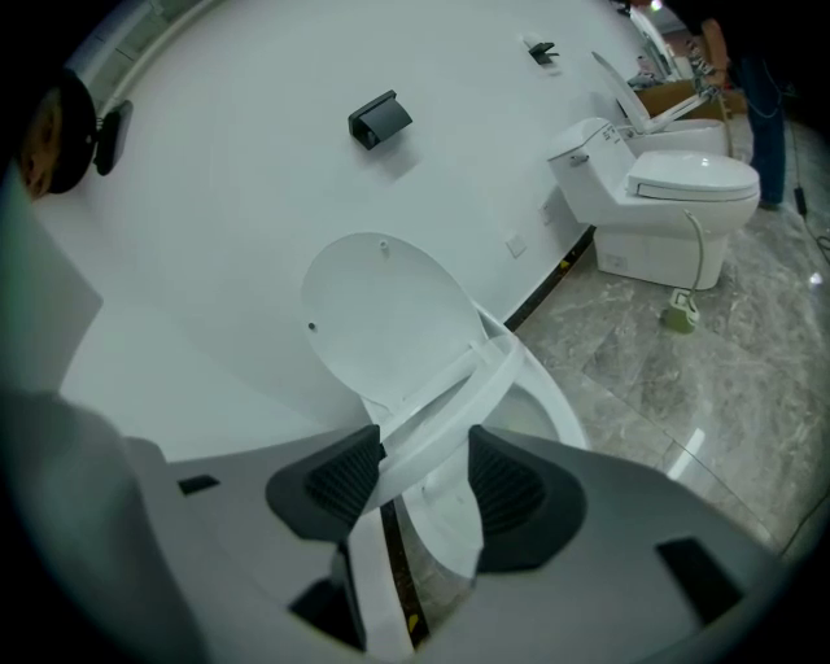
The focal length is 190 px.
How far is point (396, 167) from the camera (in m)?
0.558
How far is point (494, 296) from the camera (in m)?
0.844
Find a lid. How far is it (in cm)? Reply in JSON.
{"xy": [387, 317], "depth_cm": 42.7}
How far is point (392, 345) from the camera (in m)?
0.449
